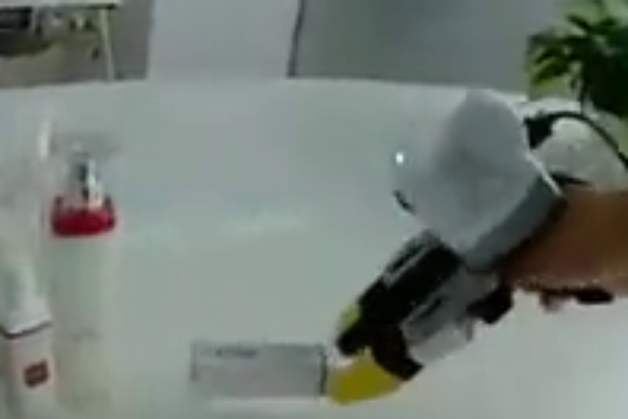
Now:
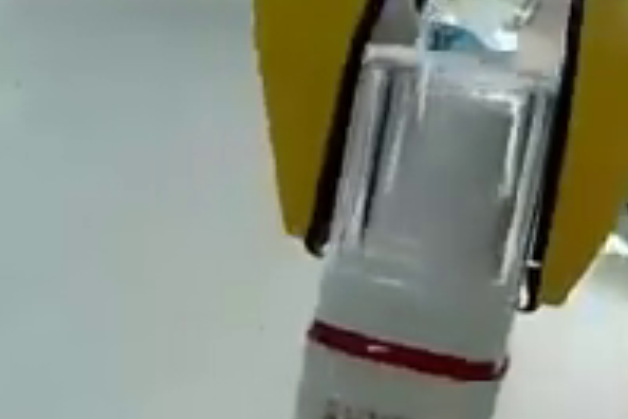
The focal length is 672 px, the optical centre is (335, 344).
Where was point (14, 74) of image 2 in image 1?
[281, 200]
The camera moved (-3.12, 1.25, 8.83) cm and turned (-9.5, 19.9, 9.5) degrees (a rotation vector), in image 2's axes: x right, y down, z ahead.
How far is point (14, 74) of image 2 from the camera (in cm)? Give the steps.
In image 1: (281, 200)
Lens distortion: too large to triangulate
Estimated depth ≈ 54.9 cm
